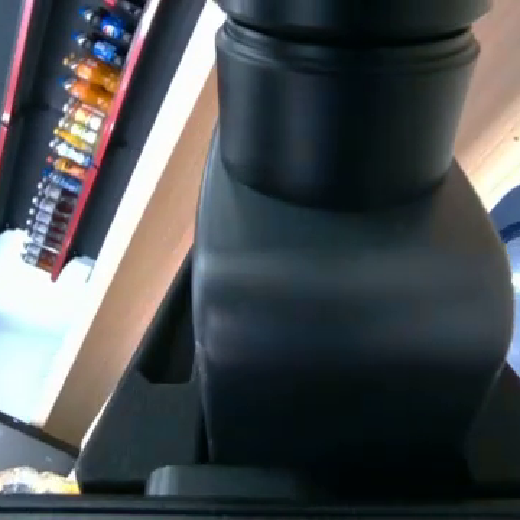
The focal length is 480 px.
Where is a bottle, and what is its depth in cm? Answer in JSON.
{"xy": [83, 88], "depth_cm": 177.7}
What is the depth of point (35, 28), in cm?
168.8
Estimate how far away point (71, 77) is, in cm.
180.5
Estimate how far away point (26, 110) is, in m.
1.907
